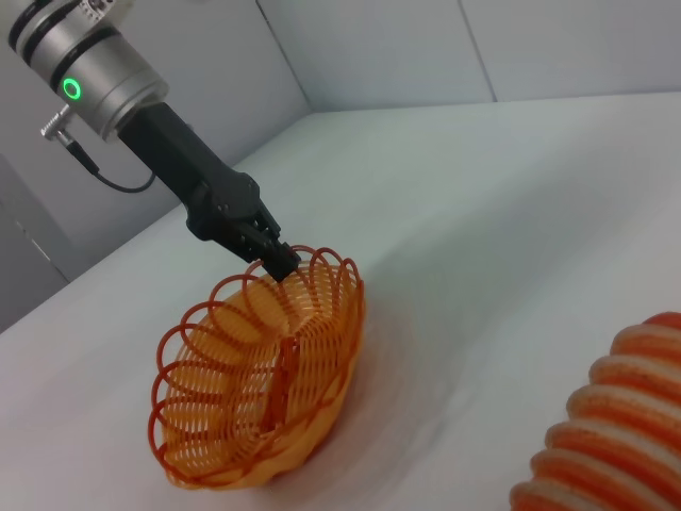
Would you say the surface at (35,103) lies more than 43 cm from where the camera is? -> yep
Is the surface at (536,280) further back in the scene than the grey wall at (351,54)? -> nope
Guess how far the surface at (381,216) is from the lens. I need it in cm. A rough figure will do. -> about 55 cm
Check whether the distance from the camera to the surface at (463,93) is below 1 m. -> yep
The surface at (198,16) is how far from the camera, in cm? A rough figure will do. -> about 91 cm
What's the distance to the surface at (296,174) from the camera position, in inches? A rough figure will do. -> about 30 in
